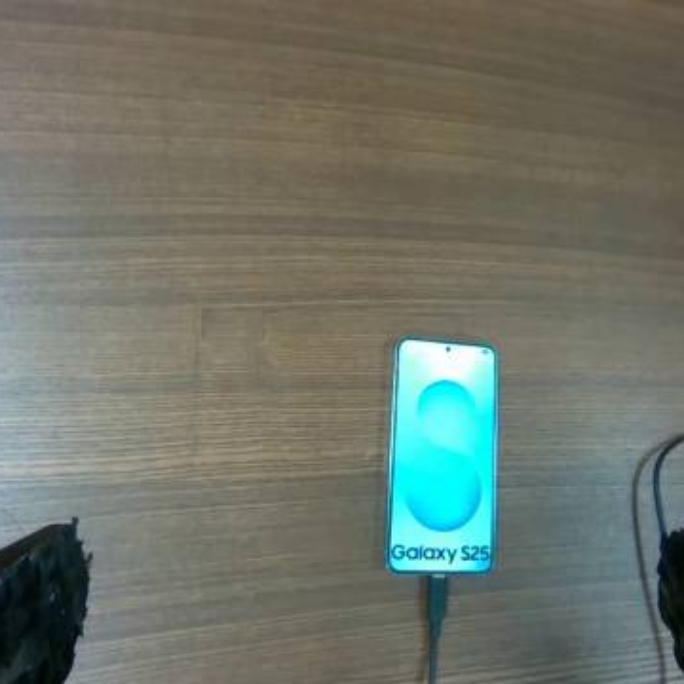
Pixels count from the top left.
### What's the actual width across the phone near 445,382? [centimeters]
approx. 7.0 cm

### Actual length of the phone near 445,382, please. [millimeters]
approx. 146 mm

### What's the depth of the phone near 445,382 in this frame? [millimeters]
approx. 403 mm

